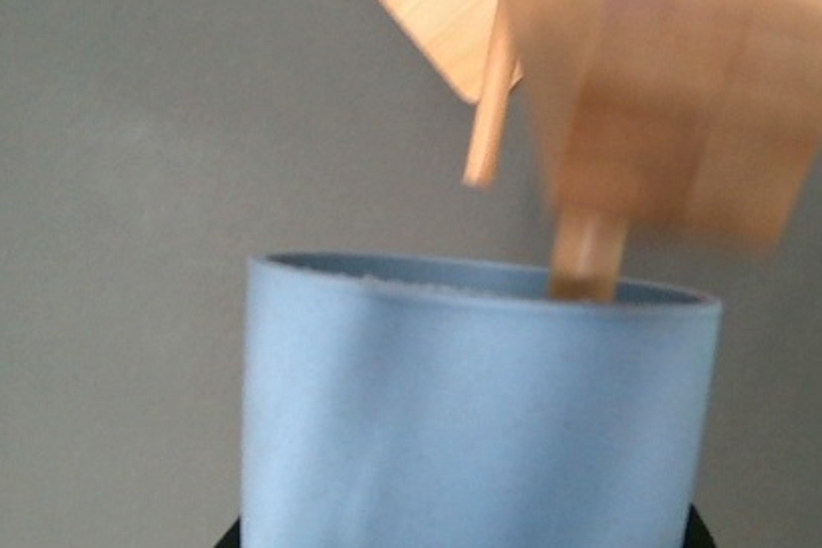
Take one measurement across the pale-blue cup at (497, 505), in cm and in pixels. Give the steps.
True span ≈ 6.6 cm
Opposite edges: (242, 500), (685, 509)
Span in pixels = √((685 - 242)² + (509 - 500)²) = 443 px
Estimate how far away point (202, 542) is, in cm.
58.7
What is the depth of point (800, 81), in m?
0.075
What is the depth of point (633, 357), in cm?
9.8
